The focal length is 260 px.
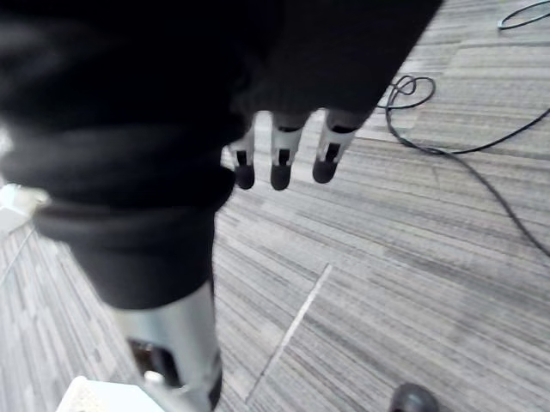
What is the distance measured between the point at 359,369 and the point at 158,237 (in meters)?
0.48

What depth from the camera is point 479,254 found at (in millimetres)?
426

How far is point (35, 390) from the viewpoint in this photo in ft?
2.64

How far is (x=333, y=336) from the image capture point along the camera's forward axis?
46.5 centimetres

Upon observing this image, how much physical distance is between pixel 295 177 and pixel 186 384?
637 mm

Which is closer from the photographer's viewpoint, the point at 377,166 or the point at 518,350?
the point at 518,350

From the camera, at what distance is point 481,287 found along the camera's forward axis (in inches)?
15.86

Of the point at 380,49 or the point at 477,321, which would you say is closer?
the point at 380,49

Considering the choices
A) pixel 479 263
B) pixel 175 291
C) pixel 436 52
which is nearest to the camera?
pixel 175 291

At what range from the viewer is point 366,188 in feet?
1.91

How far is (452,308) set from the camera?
16.06 inches

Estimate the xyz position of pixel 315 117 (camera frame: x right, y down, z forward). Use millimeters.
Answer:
(138, -284, 751)

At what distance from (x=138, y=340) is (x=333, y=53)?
0.08 meters

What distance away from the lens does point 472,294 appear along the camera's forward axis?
0.40 meters

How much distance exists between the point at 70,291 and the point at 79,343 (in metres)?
0.25

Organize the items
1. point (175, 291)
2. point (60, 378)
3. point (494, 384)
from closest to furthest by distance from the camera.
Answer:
1. point (175, 291)
2. point (494, 384)
3. point (60, 378)

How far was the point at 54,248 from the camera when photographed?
1.20 metres

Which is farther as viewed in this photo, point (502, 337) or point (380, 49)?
point (502, 337)

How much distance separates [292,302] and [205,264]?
0.49 metres

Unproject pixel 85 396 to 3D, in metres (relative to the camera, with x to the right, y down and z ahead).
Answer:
(-0.374, 0.371, 0.528)

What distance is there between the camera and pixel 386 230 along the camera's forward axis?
51.7 centimetres

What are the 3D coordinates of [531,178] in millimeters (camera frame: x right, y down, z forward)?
(451, -64, 439)

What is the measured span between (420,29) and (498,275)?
1.594 ft
